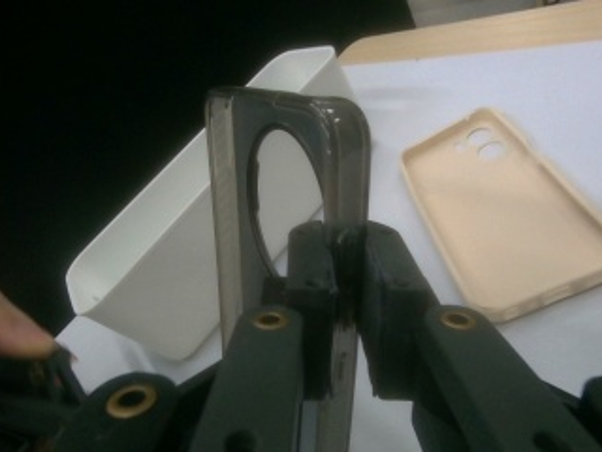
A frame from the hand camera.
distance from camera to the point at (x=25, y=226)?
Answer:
It's 34.2 in away.
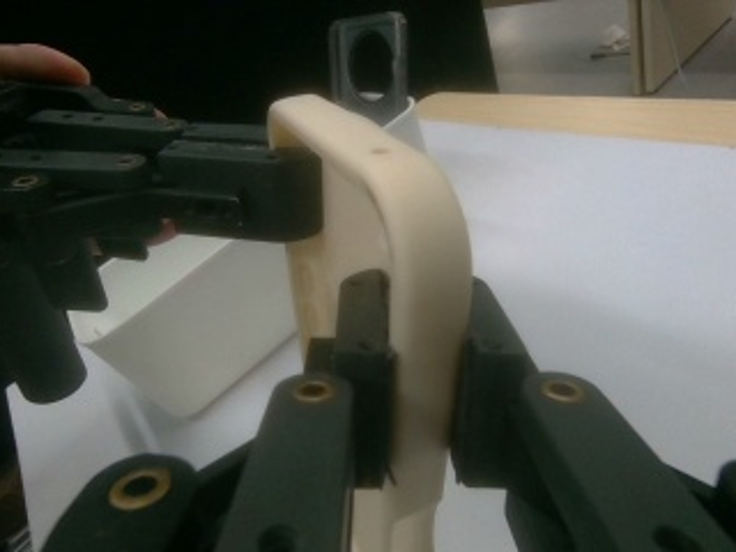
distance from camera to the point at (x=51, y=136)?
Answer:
It's 6.2 in away.
